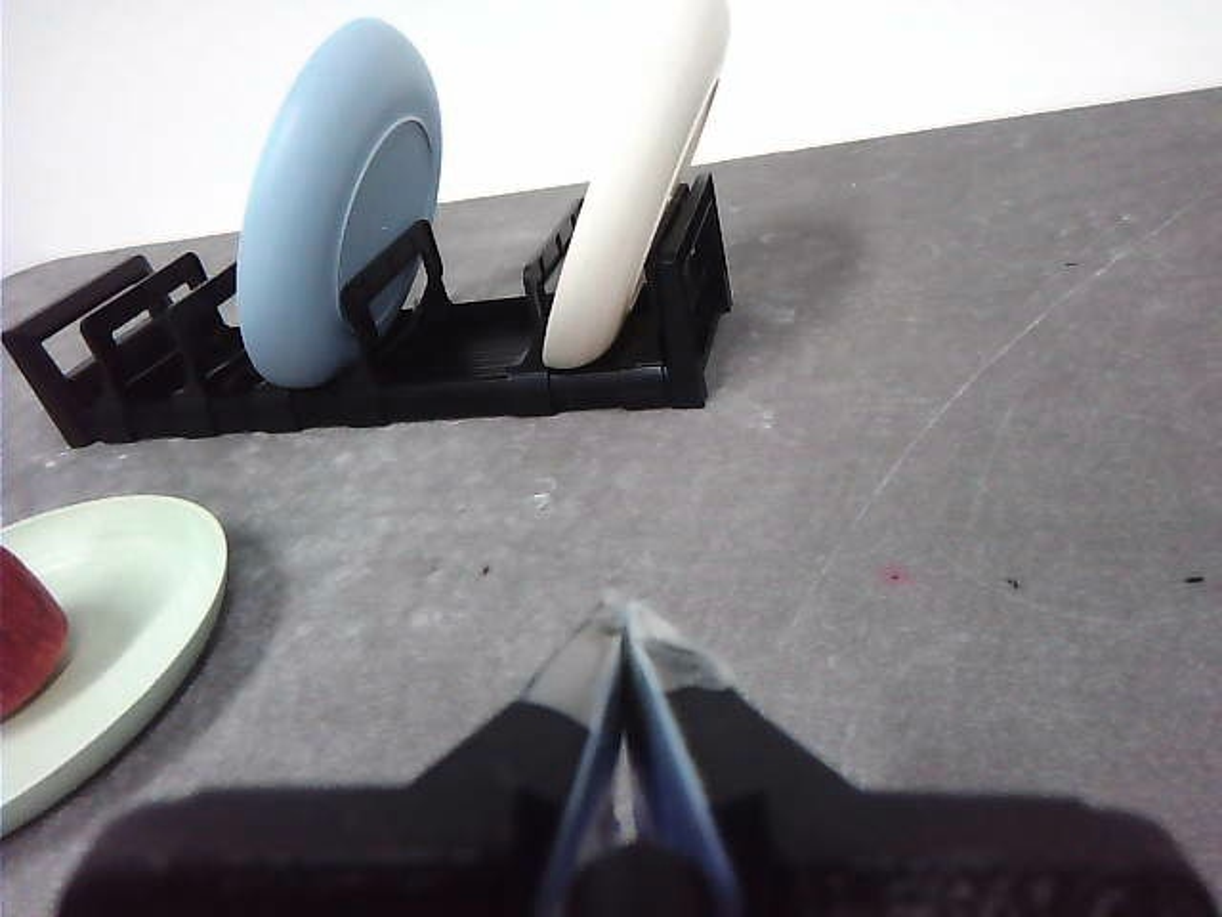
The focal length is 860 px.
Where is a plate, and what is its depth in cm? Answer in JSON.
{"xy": [350, 167], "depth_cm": 38.9}
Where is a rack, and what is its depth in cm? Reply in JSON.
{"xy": [172, 377], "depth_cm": 53.3}
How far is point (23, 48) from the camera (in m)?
0.799
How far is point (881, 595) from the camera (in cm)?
29.5
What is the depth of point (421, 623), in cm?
33.4
